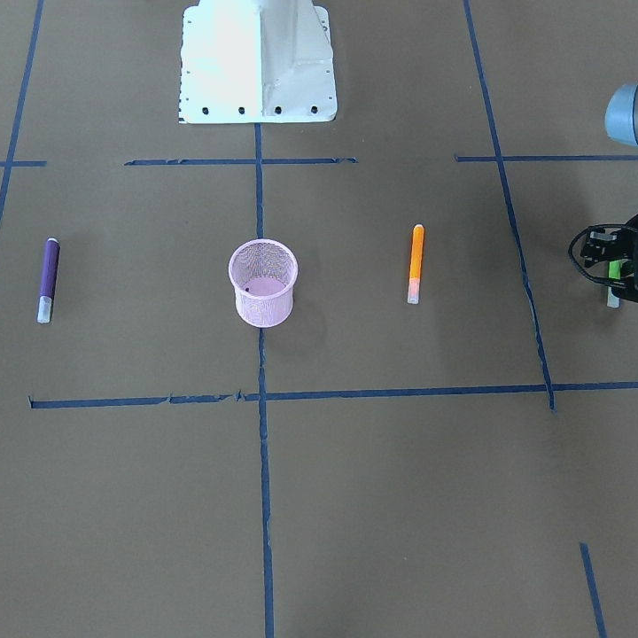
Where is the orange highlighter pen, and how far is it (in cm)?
(416, 264), 92.1 cm
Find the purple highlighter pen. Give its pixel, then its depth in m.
(51, 254), 0.901 m
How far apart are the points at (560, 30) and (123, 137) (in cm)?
82.6
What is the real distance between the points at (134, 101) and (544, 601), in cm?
96.5
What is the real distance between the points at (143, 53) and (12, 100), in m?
0.236
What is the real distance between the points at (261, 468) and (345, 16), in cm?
84.3
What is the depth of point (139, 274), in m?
0.903
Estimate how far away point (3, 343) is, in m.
0.851
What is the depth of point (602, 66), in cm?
112.4
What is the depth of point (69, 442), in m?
0.803
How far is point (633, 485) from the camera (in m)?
0.810
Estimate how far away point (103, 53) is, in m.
1.077
